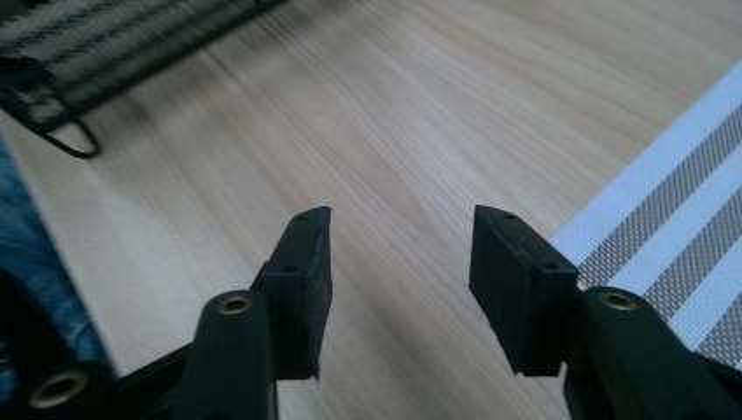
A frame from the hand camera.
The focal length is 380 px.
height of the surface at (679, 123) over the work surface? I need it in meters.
0.000
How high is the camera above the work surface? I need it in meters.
0.142
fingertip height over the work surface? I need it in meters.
0.039
